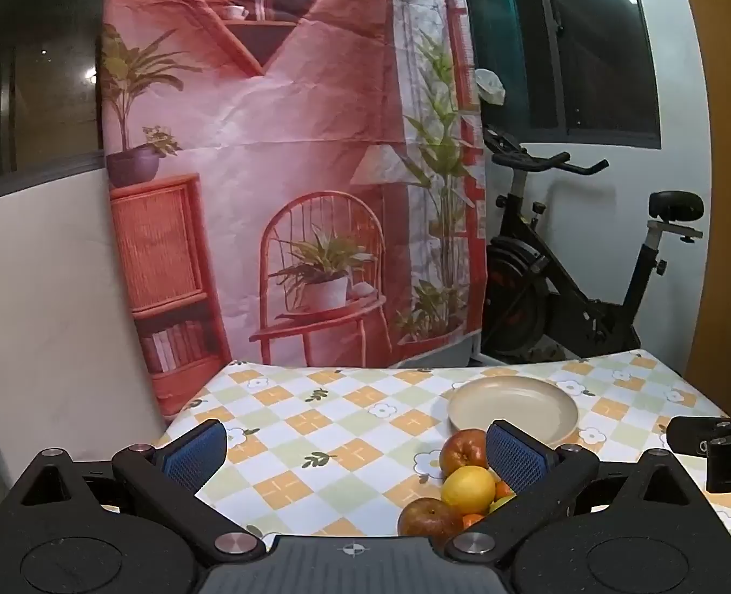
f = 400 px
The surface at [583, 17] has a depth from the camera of 4 feet.
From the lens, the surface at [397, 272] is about 4 feet away.
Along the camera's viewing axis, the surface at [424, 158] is 4 feet out.
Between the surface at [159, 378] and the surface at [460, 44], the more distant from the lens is the surface at [460, 44].
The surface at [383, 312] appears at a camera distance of 4 feet.
